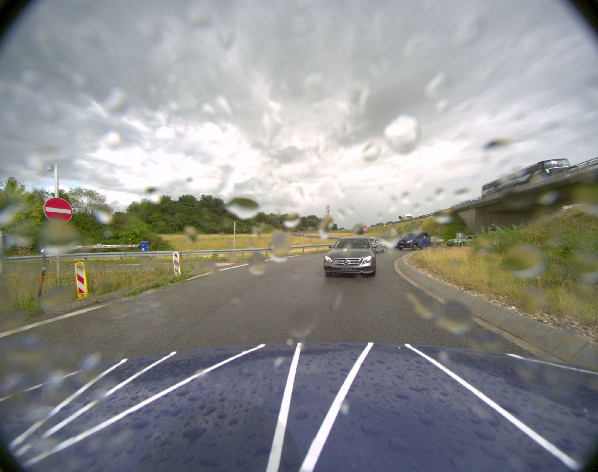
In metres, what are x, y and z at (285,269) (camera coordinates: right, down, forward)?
(-0.72, 1.57, 10.58)

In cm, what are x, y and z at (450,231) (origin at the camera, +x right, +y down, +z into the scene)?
(2837, -139, 3951)

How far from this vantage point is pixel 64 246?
22.2m

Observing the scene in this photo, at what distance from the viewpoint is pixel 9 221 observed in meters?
19.2

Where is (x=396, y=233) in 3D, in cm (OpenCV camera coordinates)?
(2970, -151, 6487)

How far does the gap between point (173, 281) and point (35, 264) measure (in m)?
13.8

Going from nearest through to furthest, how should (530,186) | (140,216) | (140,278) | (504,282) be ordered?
(504,282), (140,278), (530,186), (140,216)

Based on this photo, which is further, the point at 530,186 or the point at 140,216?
the point at 140,216

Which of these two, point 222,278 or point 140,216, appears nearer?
point 222,278

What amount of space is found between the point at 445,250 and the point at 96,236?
3557 cm

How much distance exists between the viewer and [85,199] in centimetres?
2695

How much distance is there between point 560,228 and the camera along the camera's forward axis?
11.1 m

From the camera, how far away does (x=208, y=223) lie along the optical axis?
7987 cm

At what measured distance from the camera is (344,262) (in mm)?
7286

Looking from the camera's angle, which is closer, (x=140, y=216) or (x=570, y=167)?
(x=570, y=167)

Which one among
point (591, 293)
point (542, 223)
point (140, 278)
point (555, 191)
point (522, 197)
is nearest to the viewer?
point (591, 293)

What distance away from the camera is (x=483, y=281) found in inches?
241

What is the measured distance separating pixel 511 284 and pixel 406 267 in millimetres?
3182

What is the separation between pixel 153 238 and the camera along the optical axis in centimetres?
2896

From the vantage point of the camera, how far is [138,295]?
6.35 m

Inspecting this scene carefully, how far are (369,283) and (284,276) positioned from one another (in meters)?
3.49

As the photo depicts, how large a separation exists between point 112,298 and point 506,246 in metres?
15.2

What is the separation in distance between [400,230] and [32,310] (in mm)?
68284
